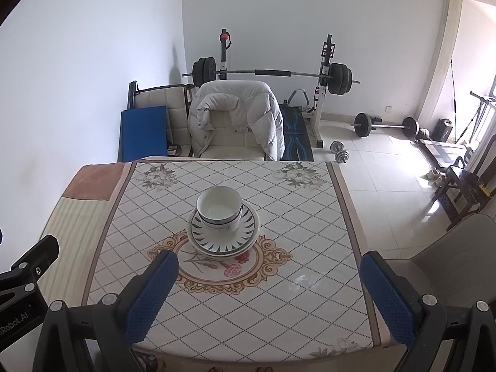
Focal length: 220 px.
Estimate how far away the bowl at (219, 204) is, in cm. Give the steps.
Actual span ~ 11.9 cm
Edge pixels: (196, 205), (241, 209)
Span in pixels = sqrt((241 - 196)**2 + (209 - 205)**2) = 45 px
Depth = focal length * actual span / span in pixels = 220 * 11.9 / 45 = 58.2 cm
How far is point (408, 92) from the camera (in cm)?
225.1
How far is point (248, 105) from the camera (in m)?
1.222
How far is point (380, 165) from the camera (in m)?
2.060
